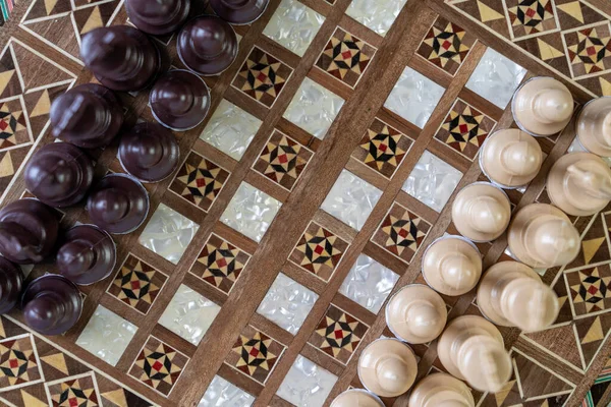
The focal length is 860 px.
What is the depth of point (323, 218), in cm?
41.6
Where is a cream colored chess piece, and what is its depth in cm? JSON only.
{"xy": [516, 297], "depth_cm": 37.3}
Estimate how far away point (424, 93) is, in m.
0.41
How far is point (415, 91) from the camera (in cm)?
41.3
